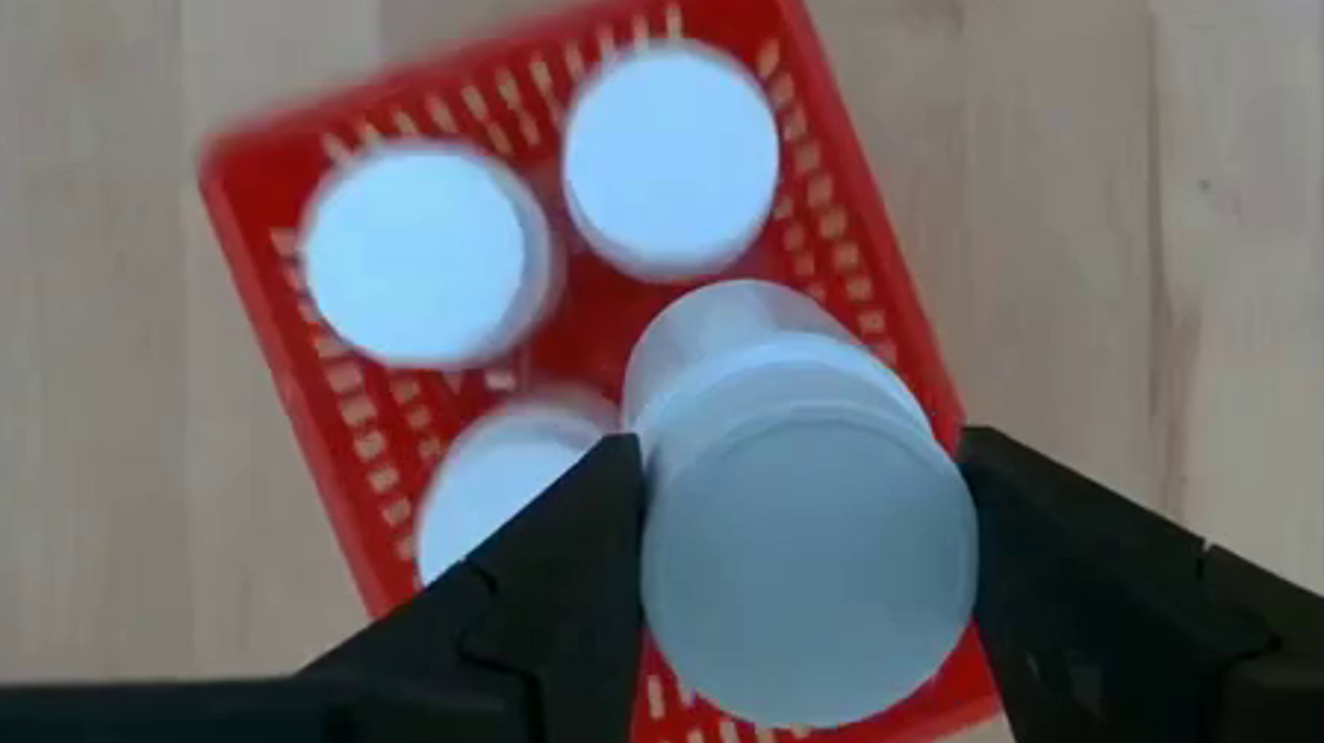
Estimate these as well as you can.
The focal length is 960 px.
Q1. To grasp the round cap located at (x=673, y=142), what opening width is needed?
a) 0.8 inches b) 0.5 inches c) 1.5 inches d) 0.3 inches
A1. c) 1.5 inches

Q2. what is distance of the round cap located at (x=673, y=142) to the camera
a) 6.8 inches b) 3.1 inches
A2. a) 6.8 inches

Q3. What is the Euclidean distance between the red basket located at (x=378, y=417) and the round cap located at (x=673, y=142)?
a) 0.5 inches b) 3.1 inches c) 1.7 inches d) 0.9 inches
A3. b) 3.1 inches

